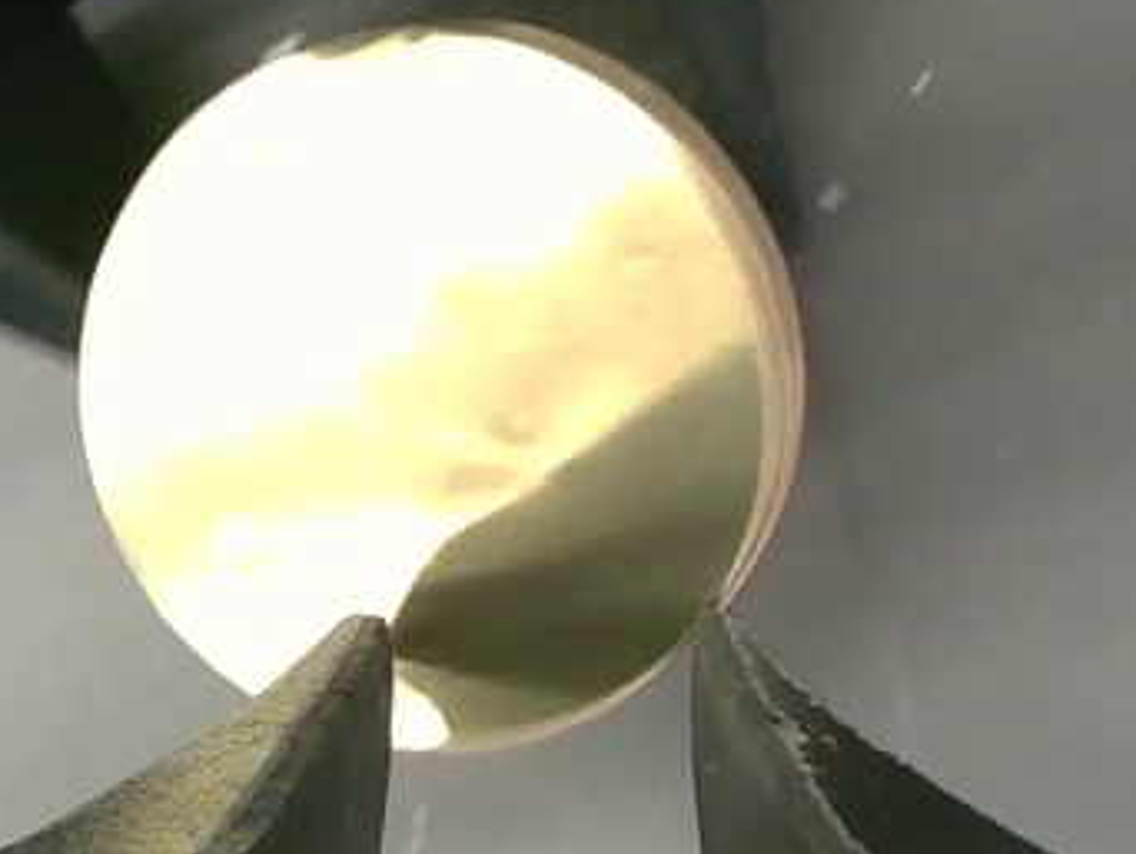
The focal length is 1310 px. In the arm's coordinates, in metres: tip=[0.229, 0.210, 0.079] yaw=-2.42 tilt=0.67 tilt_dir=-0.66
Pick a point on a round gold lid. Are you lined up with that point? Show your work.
Round gold lid: at (443, 360)
Spot straight below the gripper: (538, 646)
Gap right in the picture ~ -0.011 m
Gap up in the picture ~ 0.032 m
Picture right, in the arm's axes = (cos(yaw), sin(yaw)) = (cos(-2.42), sin(-2.42)) = (-0.751, -0.661)
Picture up, in the arm's axes = (-sin(yaw), cos(yaw)) = (0.661, -0.751)
Move = gap right * picture right + gap up * picture up = -0.011 * (-0.751, -0.661) + 0.032 * (0.661, -0.751) = (0.029, -0.017) m
Goal = tip + move = (0.229, 0.210) + (0.029, -0.017) = (0.258, 0.193) m
Length of the move = sqrt(0.029**2 + (-0.017)**2) = 0.034 m
Lined up (within 0.02 m)? 0.034 >= 0.02, so no
